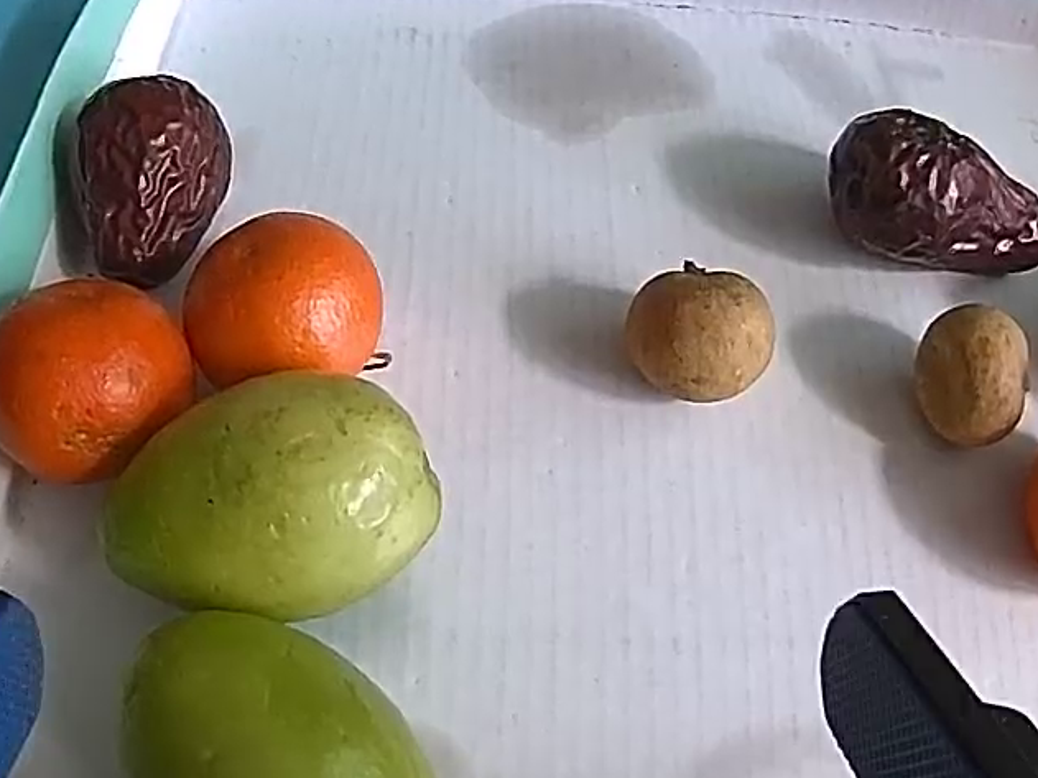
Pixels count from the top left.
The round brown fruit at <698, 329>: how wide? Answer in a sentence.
The estimated width of the round brown fruit at <698, 329> is 0.028 m.

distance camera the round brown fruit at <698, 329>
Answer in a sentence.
From where the picture was taken, the round brown fruit at <698, 329> is about 0.175 m away.

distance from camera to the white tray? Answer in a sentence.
The white tray appears at a camera distance of 0.239 m.

